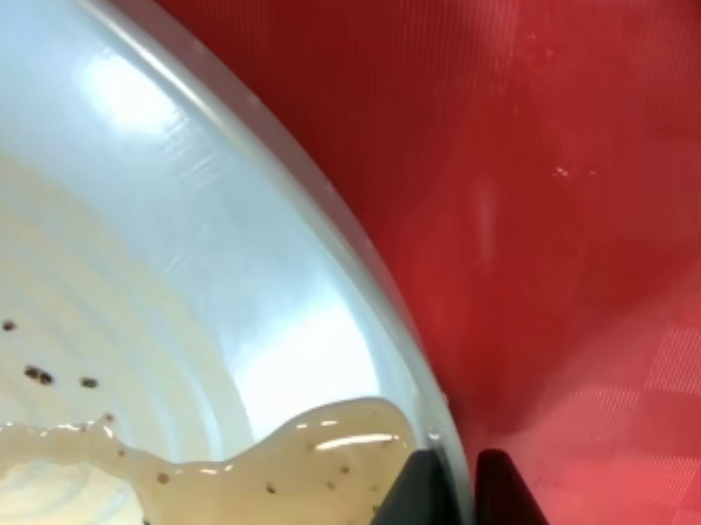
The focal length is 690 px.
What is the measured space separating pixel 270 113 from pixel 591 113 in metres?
0.035

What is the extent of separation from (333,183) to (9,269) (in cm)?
4.4

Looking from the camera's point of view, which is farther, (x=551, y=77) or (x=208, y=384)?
(x=208, y=384)

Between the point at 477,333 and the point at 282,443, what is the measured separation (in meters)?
0.034

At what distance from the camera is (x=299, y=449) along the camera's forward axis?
0.342 ft

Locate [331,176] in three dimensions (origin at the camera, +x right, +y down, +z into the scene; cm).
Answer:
(-0.2, -1.0, 8.1)

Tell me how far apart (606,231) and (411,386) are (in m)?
0.033

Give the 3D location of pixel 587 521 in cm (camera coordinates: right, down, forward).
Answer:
(3.9, 4.3, 11.0)

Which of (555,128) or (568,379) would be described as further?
(568,379)

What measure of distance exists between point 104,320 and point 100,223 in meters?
0.016

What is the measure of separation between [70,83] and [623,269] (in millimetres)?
65

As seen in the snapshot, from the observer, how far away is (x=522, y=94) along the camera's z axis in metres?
0.070

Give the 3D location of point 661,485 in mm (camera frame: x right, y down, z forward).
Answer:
(48, 35, 102)

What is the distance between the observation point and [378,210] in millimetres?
82

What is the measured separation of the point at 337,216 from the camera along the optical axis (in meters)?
0.081

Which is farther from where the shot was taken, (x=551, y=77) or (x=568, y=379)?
(x=568, y=379)

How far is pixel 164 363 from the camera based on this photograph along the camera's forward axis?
99 mm

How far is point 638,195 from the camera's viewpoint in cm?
7.4

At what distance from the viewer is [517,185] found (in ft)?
0.250

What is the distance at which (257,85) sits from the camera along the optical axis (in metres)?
0.076

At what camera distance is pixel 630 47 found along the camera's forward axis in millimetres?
65
